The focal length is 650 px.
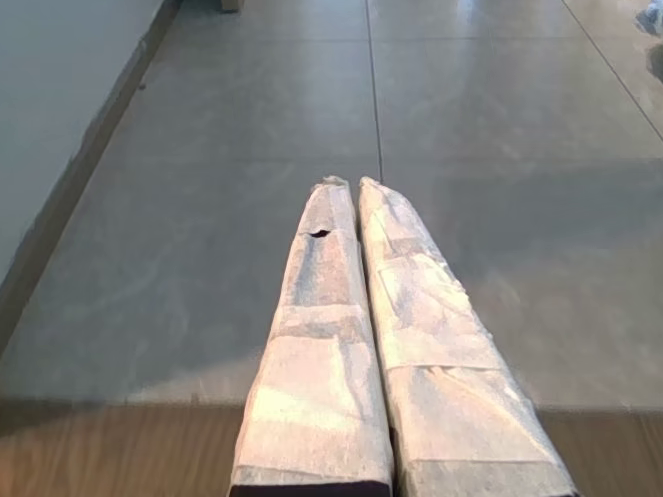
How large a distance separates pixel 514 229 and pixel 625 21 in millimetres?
1084

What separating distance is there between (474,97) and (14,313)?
3.652 ft

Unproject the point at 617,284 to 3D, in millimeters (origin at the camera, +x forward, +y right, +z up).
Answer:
(1083, 462, -58)

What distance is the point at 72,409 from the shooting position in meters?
0.888

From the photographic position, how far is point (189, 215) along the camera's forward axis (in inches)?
48.05

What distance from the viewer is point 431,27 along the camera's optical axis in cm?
188.8

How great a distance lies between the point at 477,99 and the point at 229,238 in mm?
738

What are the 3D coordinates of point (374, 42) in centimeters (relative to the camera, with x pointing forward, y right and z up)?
(181.9, 11.8, 57.5)

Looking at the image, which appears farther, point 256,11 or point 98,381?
point 256,11

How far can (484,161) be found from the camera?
135.6 centimetres

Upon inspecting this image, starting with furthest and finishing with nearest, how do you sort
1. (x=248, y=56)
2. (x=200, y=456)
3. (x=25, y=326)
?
(x=248, y=56)
(x=25, y=326)
(x=200, y=456)

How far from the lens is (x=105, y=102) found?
1.426 m

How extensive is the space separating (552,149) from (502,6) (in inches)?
32.10

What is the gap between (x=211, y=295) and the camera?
1.057 metres

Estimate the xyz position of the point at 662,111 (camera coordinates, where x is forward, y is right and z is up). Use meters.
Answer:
(1.512, 0.750, 0.312)

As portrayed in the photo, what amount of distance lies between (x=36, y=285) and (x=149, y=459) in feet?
1.354

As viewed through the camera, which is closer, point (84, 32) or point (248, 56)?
point (84, 32)

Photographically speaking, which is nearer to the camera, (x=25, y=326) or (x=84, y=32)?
(x=25, y=326)

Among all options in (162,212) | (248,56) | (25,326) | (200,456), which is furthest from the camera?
(248,56)

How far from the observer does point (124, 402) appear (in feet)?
2.946

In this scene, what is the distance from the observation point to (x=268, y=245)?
1.155 meters

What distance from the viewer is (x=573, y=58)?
1.728m

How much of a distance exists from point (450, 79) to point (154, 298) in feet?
3.192
